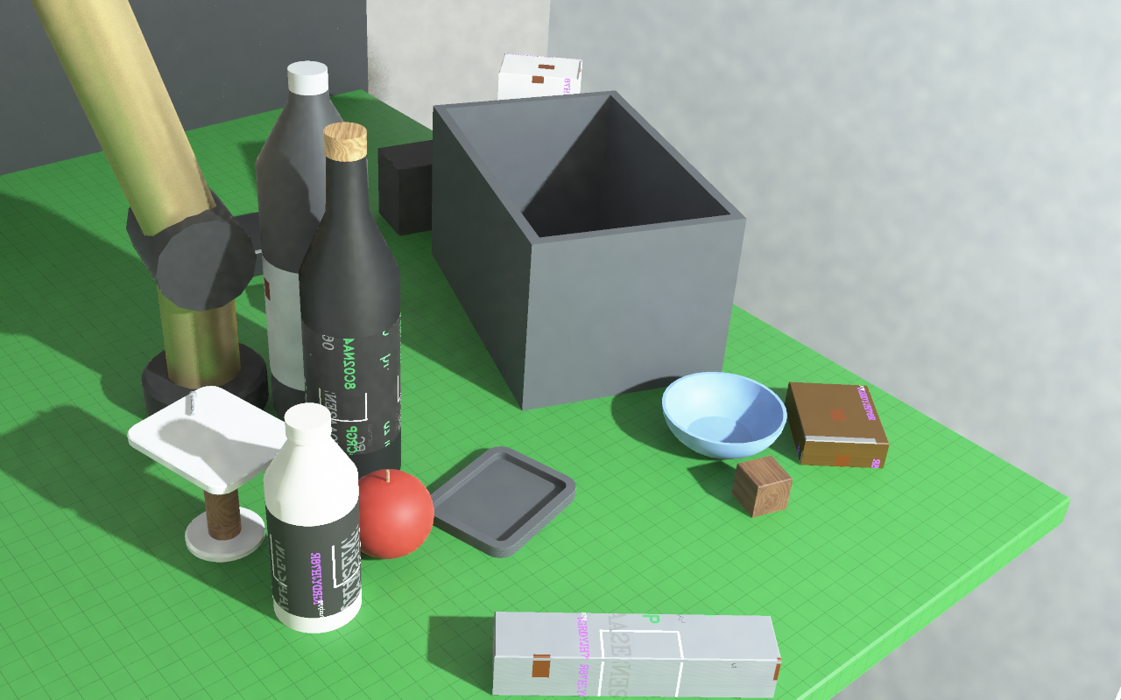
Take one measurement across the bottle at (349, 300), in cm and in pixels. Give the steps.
True size ~ 7.3 cm
Endpoints: (301, 301), (399, 300)
Apparent size = sqrt((399 - 301)**2 + (301 - 300)**2) = 98 px
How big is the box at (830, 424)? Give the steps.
True size ~ 8.0 cm
Endpoints: (789, 423), (882, 427)
Apparent size = sqrt((882 - 789)**2 + (427 - 423)**2) = 93 px
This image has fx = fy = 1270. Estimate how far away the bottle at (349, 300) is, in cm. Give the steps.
Depth = focal length * true size / apparent size = 1270 * 7.3 / 98 = 94.6 cm
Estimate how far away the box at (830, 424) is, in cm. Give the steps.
Depth = focal length * true size / apparent size = 1270 * 8.0 / 93 = 109.2 cm
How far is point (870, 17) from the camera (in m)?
1.50
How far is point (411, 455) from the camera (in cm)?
107.8
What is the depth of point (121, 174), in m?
0.96
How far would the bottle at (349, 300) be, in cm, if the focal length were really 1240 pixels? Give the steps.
Depth = focal length * true size / apparent size = 1240 * 7.3 / 98 = 92.4 cm
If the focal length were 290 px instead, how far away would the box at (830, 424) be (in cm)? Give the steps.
Depth = focal length * true size / apparent size = 290 * 8.0 / 93 = 24.9 cm
